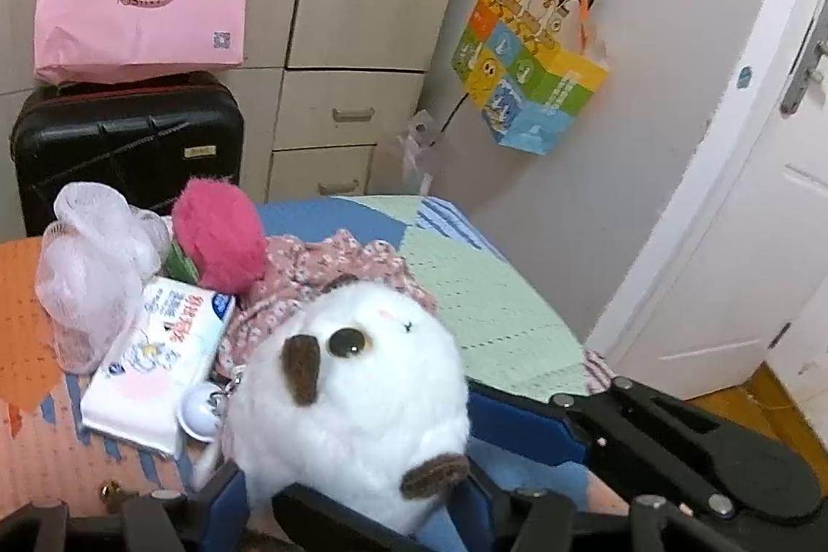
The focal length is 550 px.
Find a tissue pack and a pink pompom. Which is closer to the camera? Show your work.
Tissue pack: pixel (163, 358), depth ≈ 20.7 cm
Pink pompom: pixel (217, 236), depth ≈ 22.9 cm
Depths: 20.7 < 22.9
Closer: tissue pack
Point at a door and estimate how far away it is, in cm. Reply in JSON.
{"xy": [779, 182], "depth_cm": 69.7}
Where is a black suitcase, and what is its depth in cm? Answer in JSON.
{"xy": [127, 146], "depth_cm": 68.2}
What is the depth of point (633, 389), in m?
0.162
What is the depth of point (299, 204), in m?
0.345
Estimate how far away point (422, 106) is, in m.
1.156
